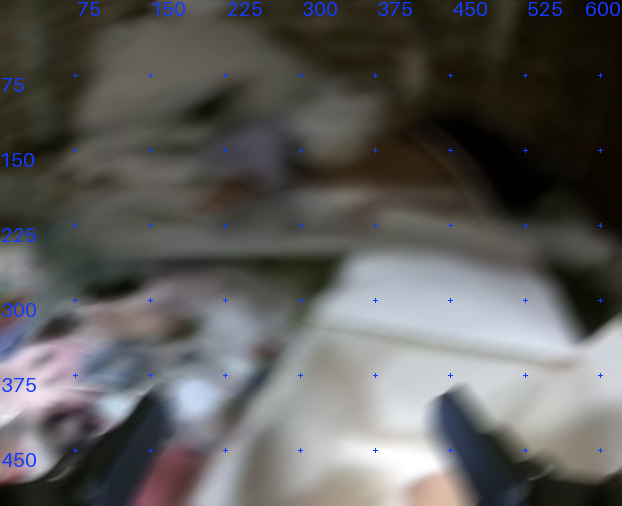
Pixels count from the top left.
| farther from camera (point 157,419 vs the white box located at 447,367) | The white box located at 447,367. |
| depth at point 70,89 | 63 centimetres. |
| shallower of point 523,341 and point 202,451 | Point 523,341. |
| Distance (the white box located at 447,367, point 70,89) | 92 centimetres. |
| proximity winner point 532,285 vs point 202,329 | Point 532,285. |
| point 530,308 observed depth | 17 centimetres. |
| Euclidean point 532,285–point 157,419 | 23 centimetres. |
